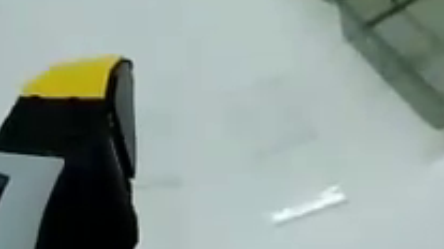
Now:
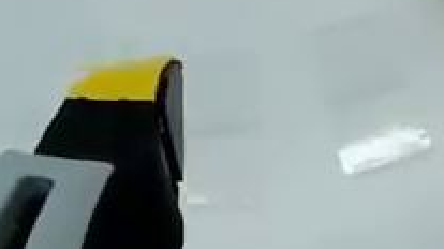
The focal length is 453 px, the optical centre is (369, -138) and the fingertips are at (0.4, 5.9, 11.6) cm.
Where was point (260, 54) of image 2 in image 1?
[182, 115]
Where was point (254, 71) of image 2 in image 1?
[177, 132]
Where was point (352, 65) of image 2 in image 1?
[266, 124]
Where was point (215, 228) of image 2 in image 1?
out of view
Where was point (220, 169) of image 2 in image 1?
[156, 220]
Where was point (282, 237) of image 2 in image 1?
out of view
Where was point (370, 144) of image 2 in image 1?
[288, 199]
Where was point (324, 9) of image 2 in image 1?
[238, 71]
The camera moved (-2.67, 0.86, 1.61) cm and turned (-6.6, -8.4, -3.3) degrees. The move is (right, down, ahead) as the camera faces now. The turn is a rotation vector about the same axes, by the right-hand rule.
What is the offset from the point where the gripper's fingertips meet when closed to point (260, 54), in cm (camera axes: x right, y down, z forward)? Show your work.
Match in image 1: (182, 115)
Lens distortion: too large to triangulate
Estimated depth: about 27.4 cm
Right of the camera: about -7.2 cm
Down from the camera: about 12.7 cm
From the fingertips = (right, down, depth) - fingertips = (-7.2, 12.7, 27.4) - (0.4, 5.9, 11.6) = (-7.6, 6.8, 15.8) cm
Would closing now pinch that exact spot? no
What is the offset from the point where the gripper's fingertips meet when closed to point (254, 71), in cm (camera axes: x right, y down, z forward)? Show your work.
Match in image 1: (177, 132)
Lens distortion: too large to triangulate
Estimated depth: about 26.3 cm
Right of the camera: about -7.4 cm
Down from the camera: about 13.5 cm
From the fingertips = (right, down, depth) - fingertips = (-7.4, 13.5, 26.3) - (0.4, 5.9, 11.6) = (-7.8, 7.6, 14.7) cm
Would closing now pinch that exact spot? no
